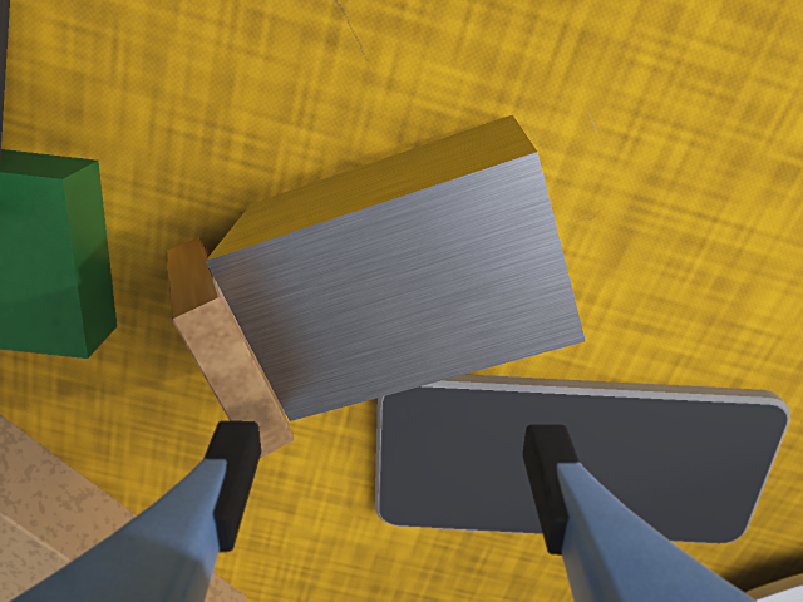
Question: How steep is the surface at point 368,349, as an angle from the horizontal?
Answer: About 0 deg

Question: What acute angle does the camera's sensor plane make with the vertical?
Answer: About 63 deg

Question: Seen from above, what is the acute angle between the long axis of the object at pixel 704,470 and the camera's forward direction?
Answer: About 88 deg

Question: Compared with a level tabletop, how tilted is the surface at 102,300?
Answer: About 90 deg

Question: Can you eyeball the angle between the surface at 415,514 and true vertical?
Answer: About 90 deg

